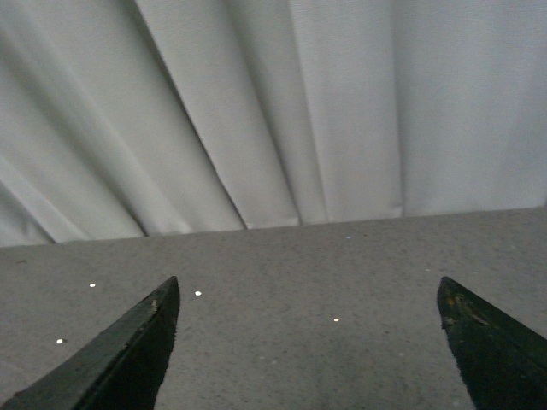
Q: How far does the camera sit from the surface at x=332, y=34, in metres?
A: 0.280 m
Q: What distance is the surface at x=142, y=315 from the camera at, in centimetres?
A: 7.9 cm
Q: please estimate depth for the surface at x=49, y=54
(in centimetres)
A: 36.7 cm
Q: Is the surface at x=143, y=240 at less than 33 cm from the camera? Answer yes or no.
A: no
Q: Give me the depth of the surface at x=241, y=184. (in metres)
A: 0.429 m
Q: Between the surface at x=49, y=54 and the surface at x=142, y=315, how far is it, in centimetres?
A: 40.8 cm
